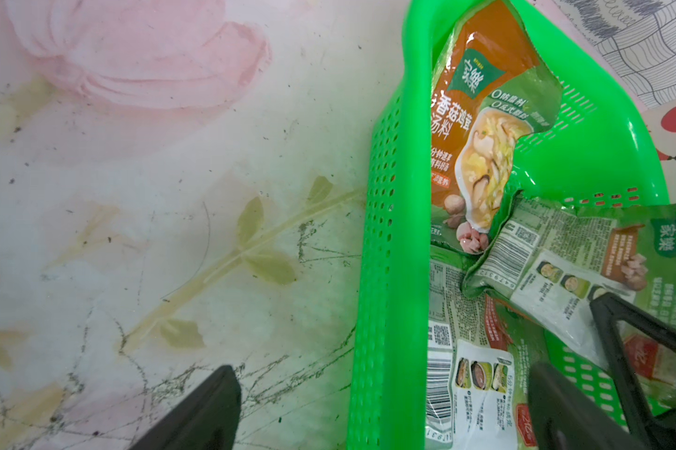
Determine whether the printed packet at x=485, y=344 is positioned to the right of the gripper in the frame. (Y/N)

Y

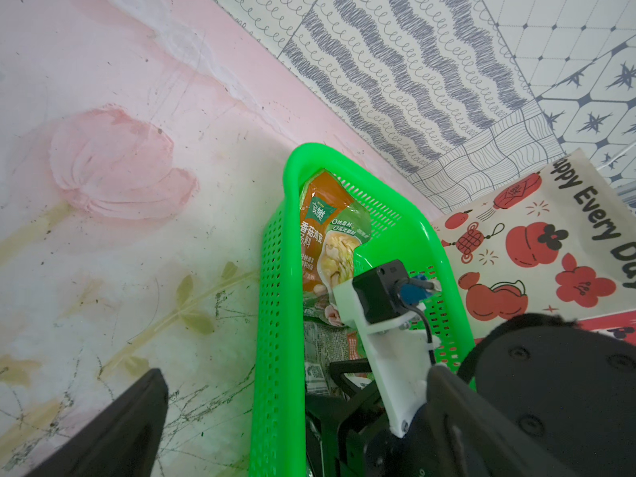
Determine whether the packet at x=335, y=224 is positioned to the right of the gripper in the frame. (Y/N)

Y

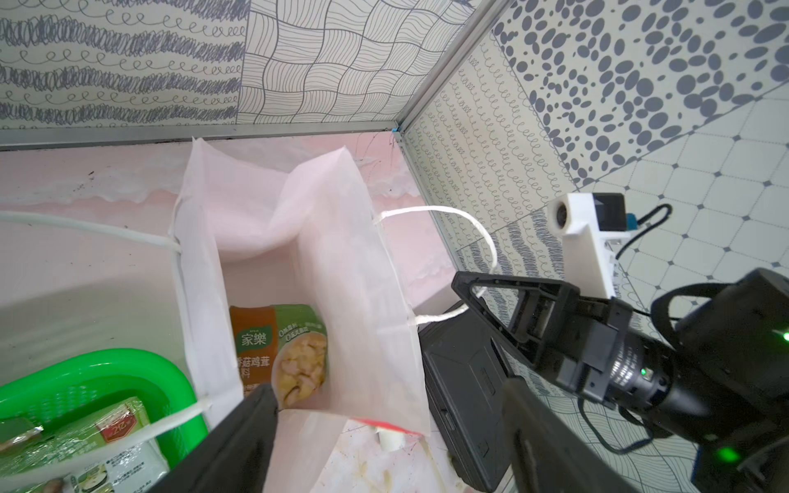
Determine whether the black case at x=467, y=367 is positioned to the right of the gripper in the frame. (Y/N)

Y

